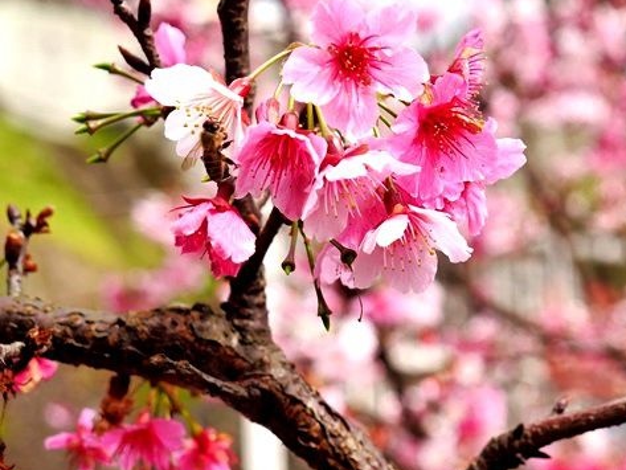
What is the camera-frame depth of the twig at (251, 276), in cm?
35.7
